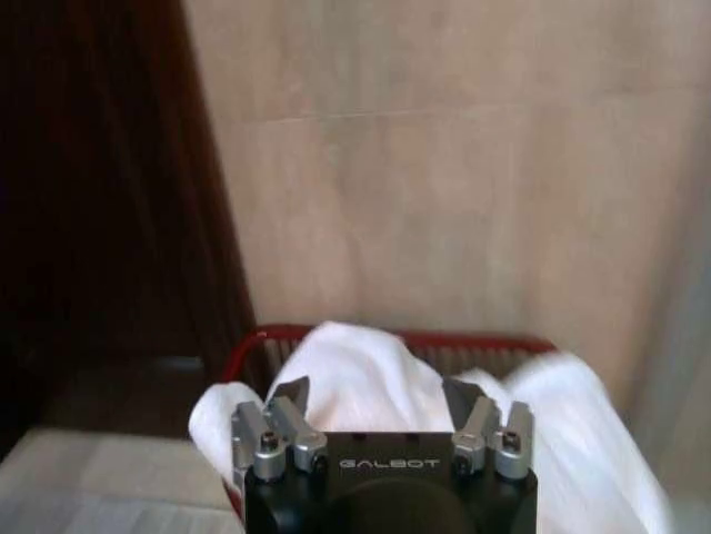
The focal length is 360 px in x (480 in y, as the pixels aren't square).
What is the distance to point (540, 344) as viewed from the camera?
44.3 cm
